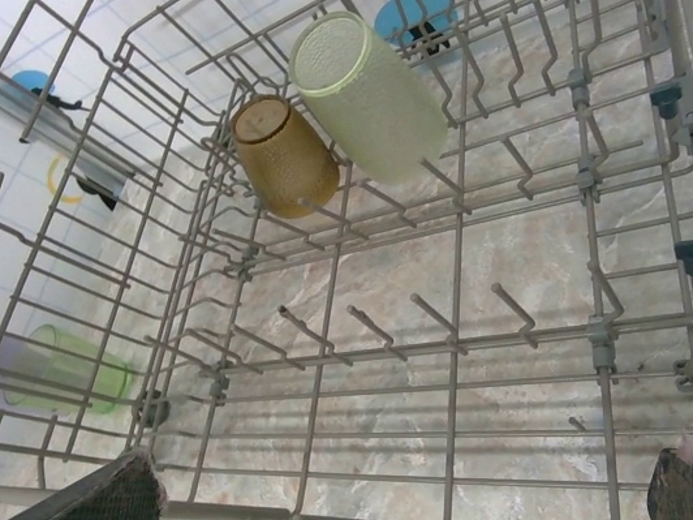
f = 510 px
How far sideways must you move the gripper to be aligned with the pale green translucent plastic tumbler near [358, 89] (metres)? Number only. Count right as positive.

-0.025

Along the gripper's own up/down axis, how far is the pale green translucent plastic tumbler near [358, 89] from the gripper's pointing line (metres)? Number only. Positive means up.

+0.049

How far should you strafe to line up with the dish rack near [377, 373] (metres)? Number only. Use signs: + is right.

-0.016

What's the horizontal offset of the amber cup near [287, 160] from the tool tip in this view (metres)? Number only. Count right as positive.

-0.086

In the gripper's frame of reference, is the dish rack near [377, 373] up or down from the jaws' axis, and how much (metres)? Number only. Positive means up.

-0.152

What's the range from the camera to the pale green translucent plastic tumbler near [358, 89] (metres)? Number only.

0.309

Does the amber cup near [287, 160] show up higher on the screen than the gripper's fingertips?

yes

